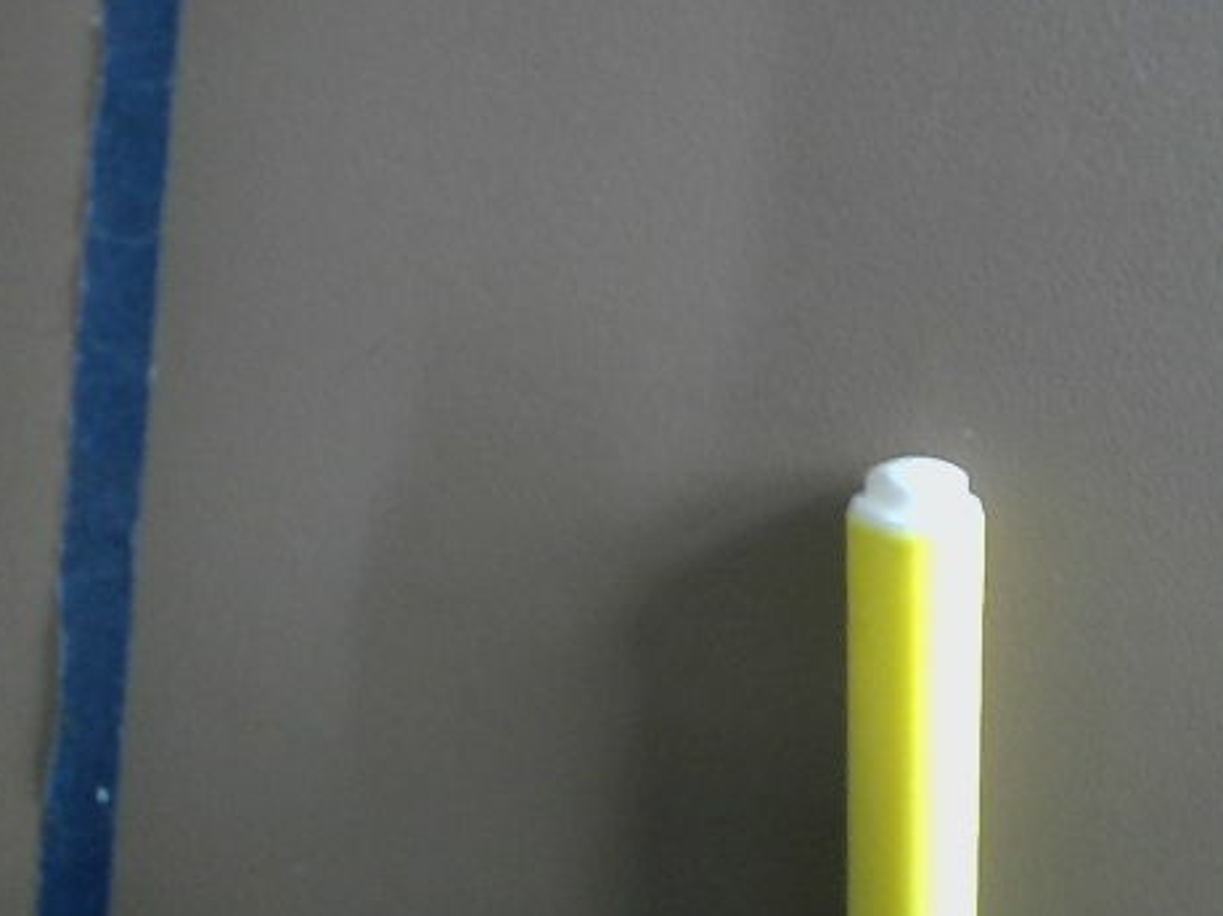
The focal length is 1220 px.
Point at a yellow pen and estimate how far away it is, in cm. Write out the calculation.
Location: (914, 520)
Edge pixels: (848, 700), (980, 700)
Apparent span = 980 - 848 = 132 px
Actual span: about 1.6 cm
Depth = focal length * actual span / apparent span = 1220 * 1.6 / 132 = 14.8 cm
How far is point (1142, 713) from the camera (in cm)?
15.4
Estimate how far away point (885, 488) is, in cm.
14.6
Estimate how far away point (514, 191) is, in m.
0.15
